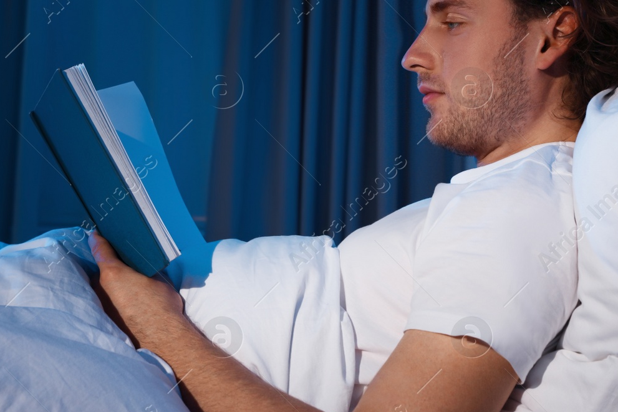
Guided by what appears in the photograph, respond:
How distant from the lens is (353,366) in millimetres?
772

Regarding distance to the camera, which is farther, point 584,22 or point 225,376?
point 584,22

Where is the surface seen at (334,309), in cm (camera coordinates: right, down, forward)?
(3, 12, 81)

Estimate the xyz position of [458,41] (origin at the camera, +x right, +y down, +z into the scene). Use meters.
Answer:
(0.23, -0.25, 1.04)

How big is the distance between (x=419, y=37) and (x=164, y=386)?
0.68 metres

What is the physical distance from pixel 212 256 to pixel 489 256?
0.41 m

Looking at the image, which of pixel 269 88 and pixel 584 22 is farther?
pixel 269 88

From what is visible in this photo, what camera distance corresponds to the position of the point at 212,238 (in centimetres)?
210

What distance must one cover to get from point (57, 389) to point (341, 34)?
1.73m

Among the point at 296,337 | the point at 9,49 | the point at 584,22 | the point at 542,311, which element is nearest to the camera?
the point at 542,311

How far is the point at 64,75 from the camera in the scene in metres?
0.75

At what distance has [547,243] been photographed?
69 cm

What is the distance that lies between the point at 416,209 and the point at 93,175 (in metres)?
0.41

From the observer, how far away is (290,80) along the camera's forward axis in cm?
212

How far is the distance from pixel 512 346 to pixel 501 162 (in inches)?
12.4

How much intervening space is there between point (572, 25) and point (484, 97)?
0.56 feet

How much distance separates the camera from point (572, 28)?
39.2 inches

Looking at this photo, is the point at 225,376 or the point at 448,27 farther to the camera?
the point at 448,27

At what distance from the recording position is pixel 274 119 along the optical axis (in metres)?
2.15

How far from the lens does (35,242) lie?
2.99ft

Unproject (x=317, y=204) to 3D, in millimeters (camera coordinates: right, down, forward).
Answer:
(29, -6, 2158)

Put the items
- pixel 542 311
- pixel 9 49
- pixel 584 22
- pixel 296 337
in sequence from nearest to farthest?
pixel 542 311 < pixel 296 337 < pixel 584 22 < pixel 9 49

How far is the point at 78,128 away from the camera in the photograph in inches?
31.1
